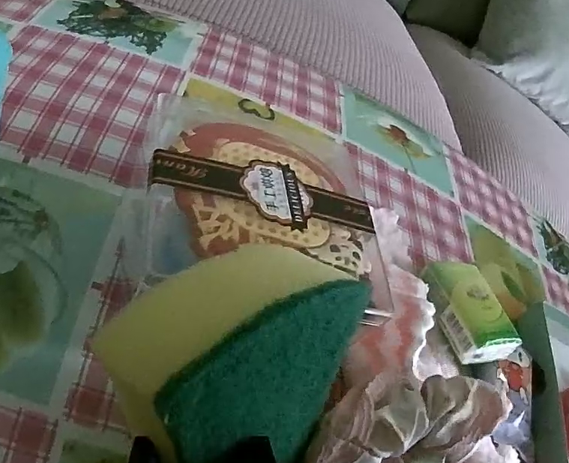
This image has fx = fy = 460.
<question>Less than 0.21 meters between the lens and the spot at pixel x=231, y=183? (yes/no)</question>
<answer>yes</answer>
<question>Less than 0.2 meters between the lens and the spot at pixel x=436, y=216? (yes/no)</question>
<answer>no</answer>
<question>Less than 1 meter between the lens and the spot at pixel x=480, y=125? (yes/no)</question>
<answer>yes</answer>
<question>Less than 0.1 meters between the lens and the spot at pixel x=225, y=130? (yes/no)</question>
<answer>no</answer>
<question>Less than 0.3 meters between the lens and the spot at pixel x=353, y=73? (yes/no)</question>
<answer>no</answer>
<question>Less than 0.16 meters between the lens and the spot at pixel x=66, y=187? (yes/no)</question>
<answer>no</answer>
